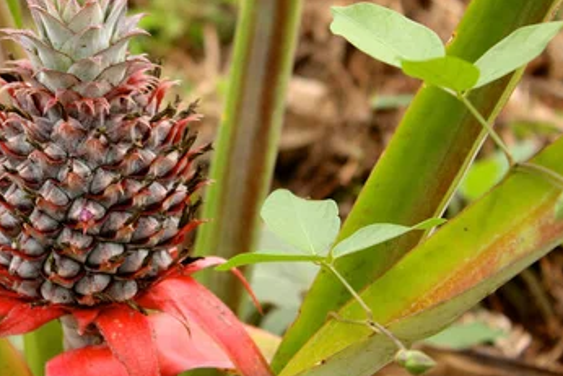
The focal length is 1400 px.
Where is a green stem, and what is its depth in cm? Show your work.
Location: (487, 127)
Edges: (451, 91), (514, 163)
Size in the image = √((514 − 451)² + (163 − 91)²) = 96 px
Physical size ≈ 3.5 cm
Distance from the camera = focal length × physical size / size in the image = 1400 × 3.5 / 96 = 51.0 cm
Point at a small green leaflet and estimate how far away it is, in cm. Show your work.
Location: (384, 33)
Edges: (334, 17), (445, 52)
Size in the image = √((445 − 334)² + (52 − 17)²) = 116 px
Physical size ≈ 4.7 cm
Distance from the camera = focal length × physical size / size in the image = 1400 × 4.7 / 116 = 56.7 cm
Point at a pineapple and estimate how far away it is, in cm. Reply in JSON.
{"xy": [82, 157], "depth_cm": 63.1}
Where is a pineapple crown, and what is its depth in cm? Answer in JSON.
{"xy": [80, 31], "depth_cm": 62.7}
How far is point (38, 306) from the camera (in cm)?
64.9
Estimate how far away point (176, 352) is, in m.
0.66
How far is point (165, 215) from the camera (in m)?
0.65
